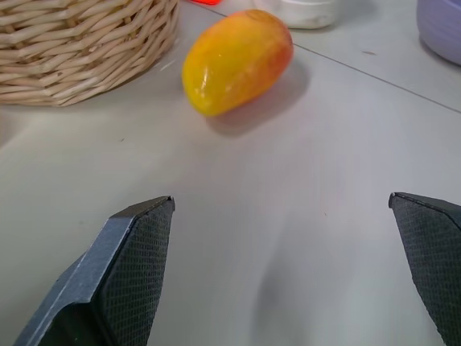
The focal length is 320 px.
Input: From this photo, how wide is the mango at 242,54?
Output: 5.9 centimetres
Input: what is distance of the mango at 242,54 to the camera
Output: 21.0 centimetres
